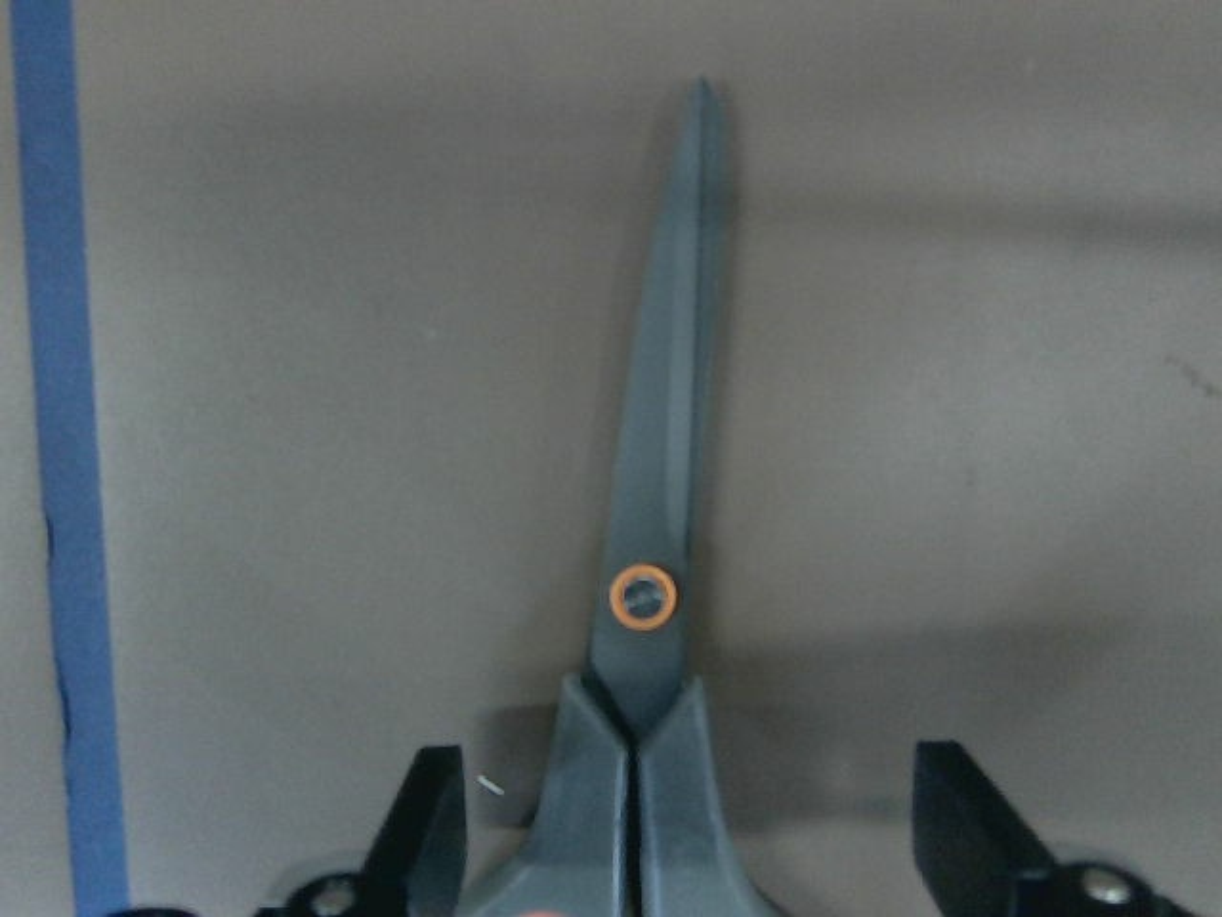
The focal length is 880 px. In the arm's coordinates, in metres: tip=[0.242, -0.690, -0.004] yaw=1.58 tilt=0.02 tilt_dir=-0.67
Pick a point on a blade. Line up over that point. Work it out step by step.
Blade: pixel (638, 667)
Going straight down, the gripper lands at: (684, 778)
Offset right in the picture ≈ -0.009 m
Offset up in the picture ≈ 0.025 m
Picture right, in the arm's axes = (cos(yaw), sin(yaw)) = (cos(1.58), sin(1.58)) = (-0.009, 1.000)
Picture up, in the arm's axes = (-sin(yaw), cos(yaw)) = (-1.000, -0.009)
Move = offset right × picture right + offset up × picture up = -0.009 × (-0.009, 1.000) + 0.025 × (-1.000, -0.009) = (-0.025, -0.009) m
Goal = tip + move = (0.242, -0.690) + (-0.025, -0.009) = (0.217, -0.699) m
Length of the move = √((-0.025)² + (-0.009)²) = 0.027 m
Lined up before moving (within 0.02 m)? 0.027 ≥ 0.02, so no
